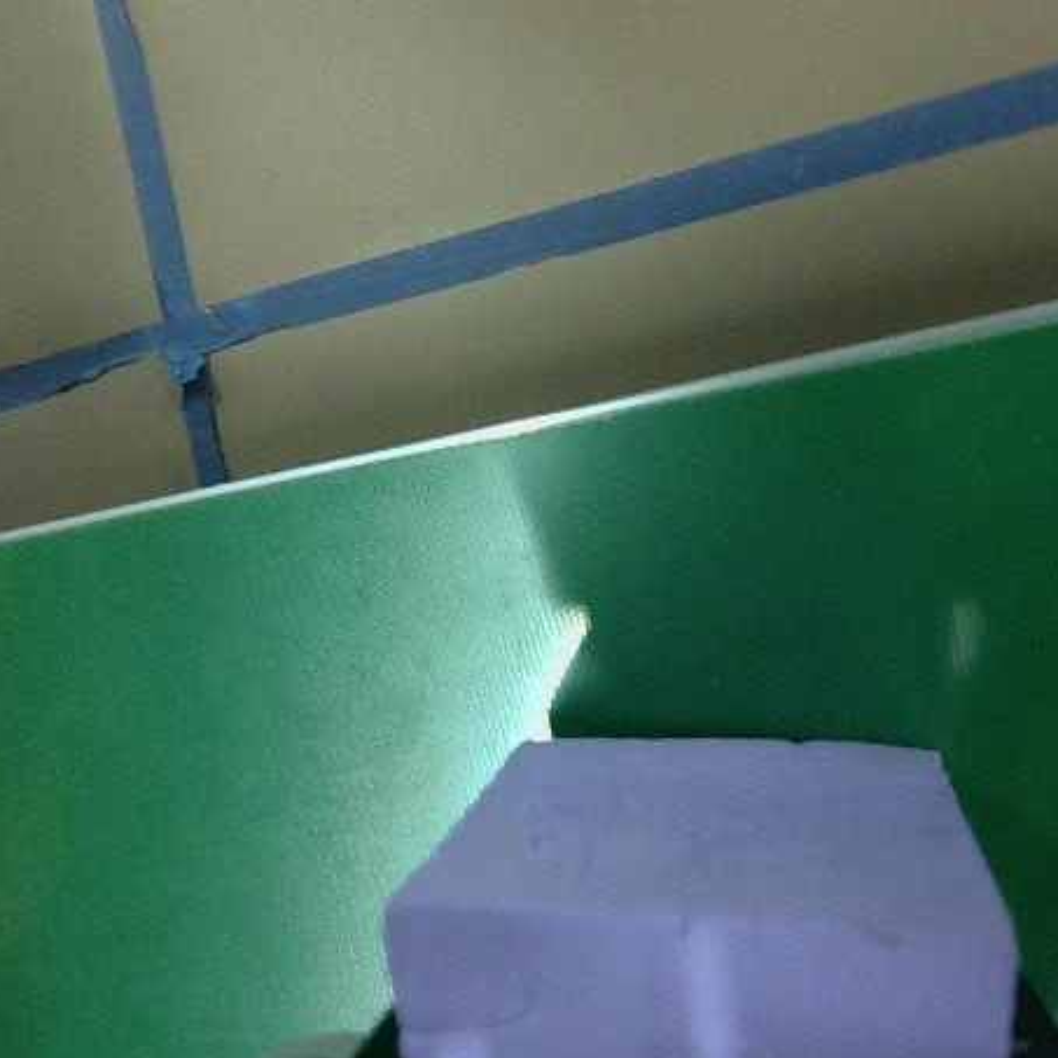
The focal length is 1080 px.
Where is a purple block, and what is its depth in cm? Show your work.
Pixel: (659, 928)
Edge pixels: (386, 930), (1012, 930)
Size in pixels = 1012 - 386 = 626 px
Actual size ≈ 6.3 cm
Depth = focal length * actual size / size in pixels = 1080 * 6.3 / 626 = 10.9 cm
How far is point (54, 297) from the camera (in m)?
0.258
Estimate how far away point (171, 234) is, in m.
0.245
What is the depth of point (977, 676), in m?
0.138
